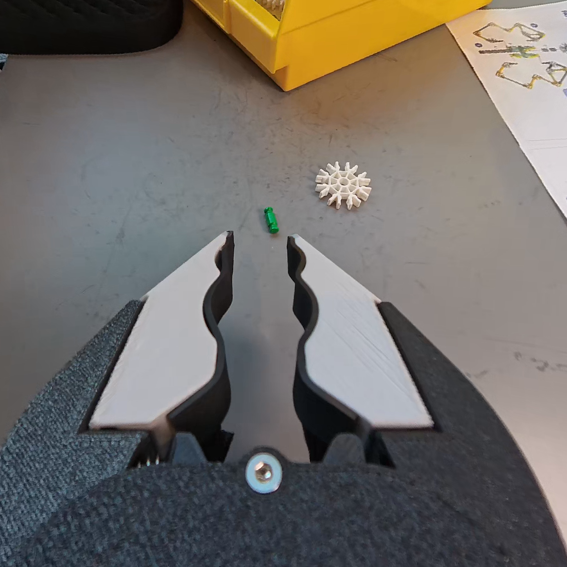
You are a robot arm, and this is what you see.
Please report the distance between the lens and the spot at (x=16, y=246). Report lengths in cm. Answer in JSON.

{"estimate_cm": 18.5}

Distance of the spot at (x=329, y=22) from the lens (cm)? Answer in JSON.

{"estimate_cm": 22.1}

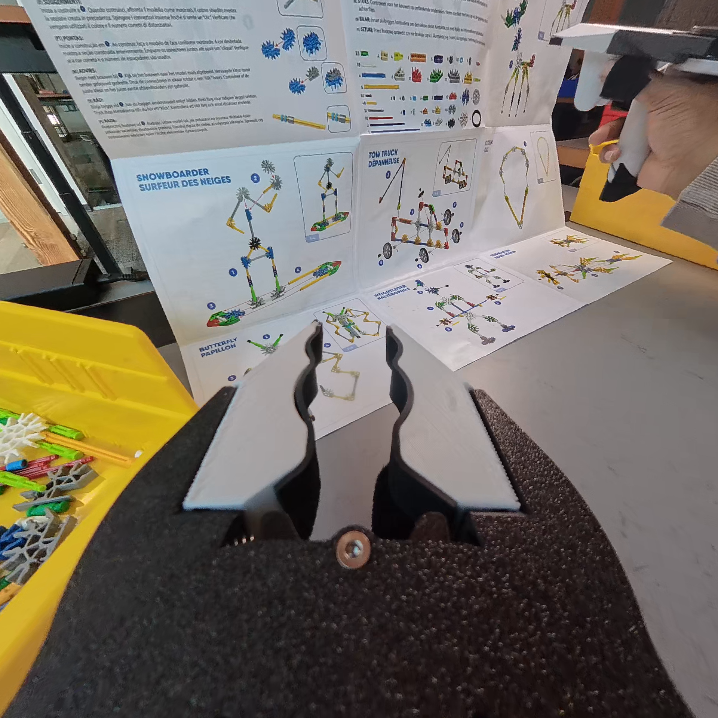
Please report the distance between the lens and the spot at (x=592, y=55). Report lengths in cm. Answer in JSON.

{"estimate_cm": 29.2}

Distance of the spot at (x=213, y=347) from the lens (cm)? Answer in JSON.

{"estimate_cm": 27.5}

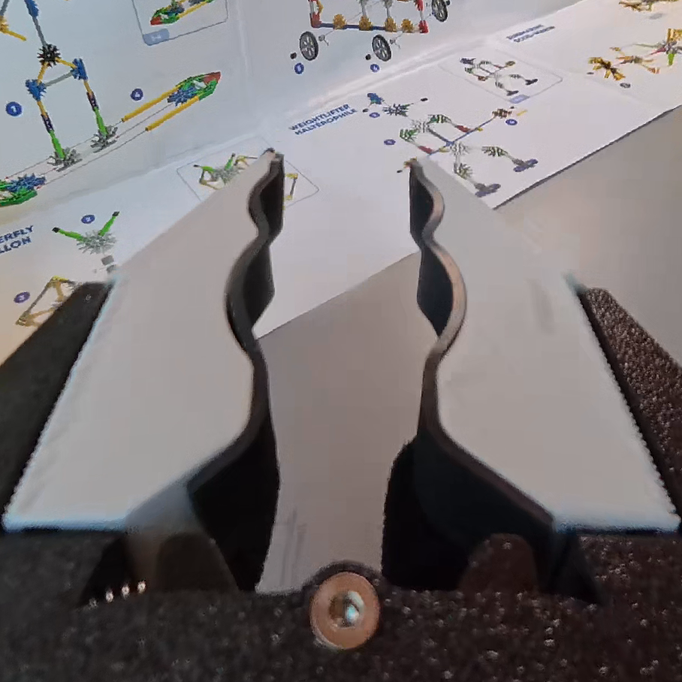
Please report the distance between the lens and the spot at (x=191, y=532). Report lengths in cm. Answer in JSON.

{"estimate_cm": 7.1}

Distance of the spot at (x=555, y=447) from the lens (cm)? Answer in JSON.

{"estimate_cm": 7.4}

